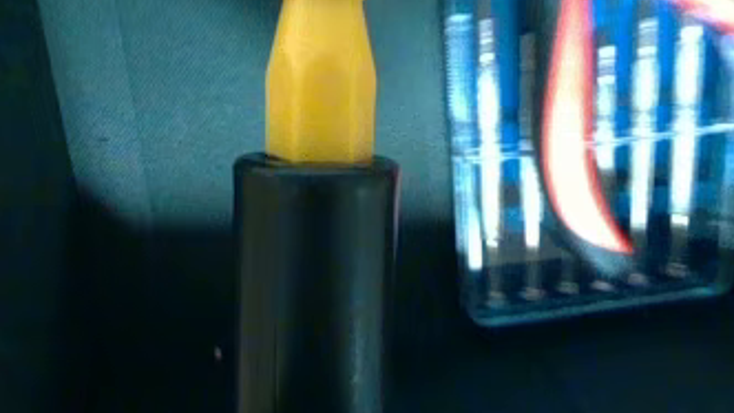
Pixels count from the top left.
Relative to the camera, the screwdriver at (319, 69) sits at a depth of 7.6 centimeters.
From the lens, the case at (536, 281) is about 19.4 centimeters away.
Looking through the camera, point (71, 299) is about 16.8 centimeters away.
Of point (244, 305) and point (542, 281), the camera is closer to point (244, 305).
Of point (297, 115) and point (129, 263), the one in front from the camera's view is point (297, 115).
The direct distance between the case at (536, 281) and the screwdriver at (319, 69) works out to 13.3 centimeters.
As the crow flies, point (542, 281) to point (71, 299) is 12.1 centimeters.
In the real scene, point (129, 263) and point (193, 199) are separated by 2.5 centimeters, point to point.
